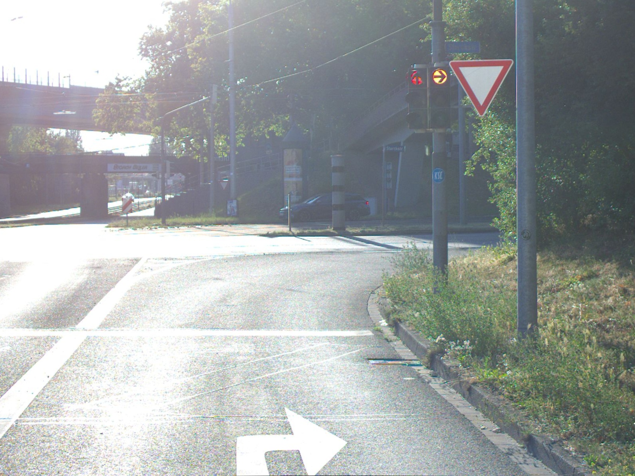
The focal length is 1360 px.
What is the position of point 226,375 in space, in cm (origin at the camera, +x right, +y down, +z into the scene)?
(-78, 116, 1158)

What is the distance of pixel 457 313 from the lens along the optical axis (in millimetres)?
12698

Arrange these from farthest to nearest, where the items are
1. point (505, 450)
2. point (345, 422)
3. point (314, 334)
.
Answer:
1. point (314, 334)
2. point (345, 422)
3. point (505, 450)

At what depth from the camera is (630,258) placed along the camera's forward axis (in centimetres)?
1724

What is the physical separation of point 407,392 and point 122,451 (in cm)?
302

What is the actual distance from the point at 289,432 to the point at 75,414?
1.72 metres

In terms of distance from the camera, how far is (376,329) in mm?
15599

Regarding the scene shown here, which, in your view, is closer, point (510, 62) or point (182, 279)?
point (510, 62)

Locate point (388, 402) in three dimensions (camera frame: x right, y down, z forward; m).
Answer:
(0.54, 1.23, 10.21)

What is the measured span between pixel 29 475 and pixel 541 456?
116 inches

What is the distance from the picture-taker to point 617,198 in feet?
59.5

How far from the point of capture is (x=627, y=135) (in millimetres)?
18811

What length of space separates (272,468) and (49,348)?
6198mm

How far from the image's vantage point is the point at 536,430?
849 centimetres

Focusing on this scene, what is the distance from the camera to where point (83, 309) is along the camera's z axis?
1781 centimetres

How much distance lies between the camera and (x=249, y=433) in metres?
8.80

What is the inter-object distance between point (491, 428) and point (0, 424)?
3.26 meters

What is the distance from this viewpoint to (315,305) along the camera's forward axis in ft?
61.5

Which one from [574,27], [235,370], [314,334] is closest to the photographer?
[235,370]

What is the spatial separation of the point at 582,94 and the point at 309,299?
4856mm

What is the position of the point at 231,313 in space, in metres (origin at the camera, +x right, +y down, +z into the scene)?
(-1.09, 0.95, 17.34)

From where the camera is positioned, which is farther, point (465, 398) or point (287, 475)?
point (465, 398)

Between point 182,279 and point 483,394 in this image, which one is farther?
point 182,279
